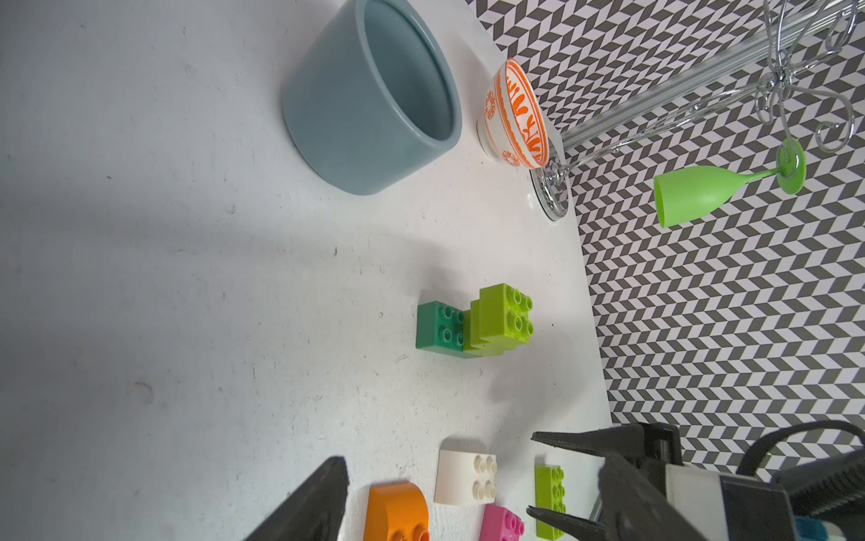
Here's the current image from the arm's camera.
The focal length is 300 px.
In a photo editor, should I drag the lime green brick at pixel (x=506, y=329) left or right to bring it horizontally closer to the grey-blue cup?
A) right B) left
B) left
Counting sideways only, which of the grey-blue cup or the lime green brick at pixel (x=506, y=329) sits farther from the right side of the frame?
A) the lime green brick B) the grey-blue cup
B) the grey-blue cup
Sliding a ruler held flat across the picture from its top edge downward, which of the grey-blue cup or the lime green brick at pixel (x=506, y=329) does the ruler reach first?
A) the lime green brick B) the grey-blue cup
B) the grey-blue cup
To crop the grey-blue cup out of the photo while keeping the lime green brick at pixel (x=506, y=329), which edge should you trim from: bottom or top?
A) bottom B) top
B) top
